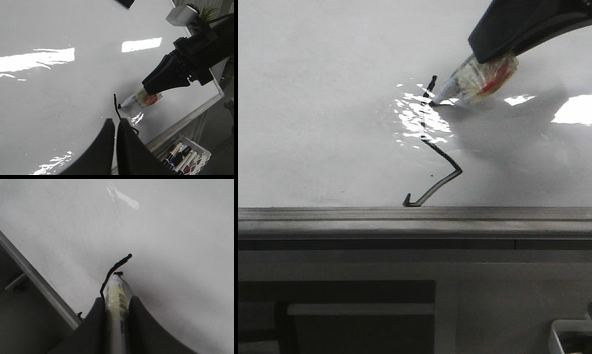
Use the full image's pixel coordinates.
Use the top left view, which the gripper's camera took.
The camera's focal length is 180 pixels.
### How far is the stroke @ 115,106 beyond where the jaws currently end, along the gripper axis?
0.197 metres

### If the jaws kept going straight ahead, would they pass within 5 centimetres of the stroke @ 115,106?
no

